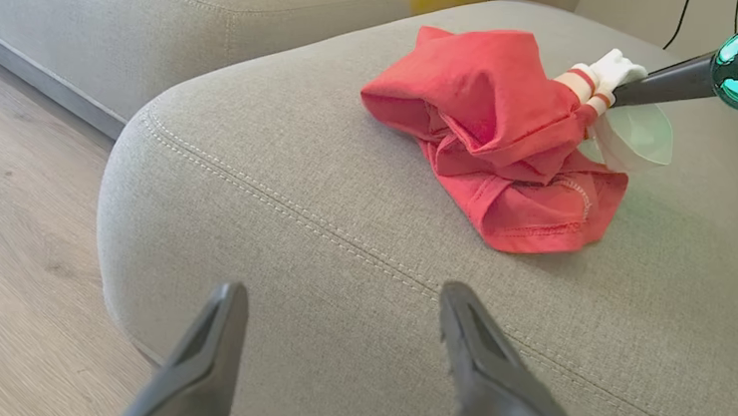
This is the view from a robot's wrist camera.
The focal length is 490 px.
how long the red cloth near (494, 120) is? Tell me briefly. End to end, the red cloth near (494, 120) spans about 18.6 centimetres.
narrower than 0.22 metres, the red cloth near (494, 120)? yes
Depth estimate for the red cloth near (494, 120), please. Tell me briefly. The camera is separated from the red cloth near (494, 120) by 28.7 centimetres.
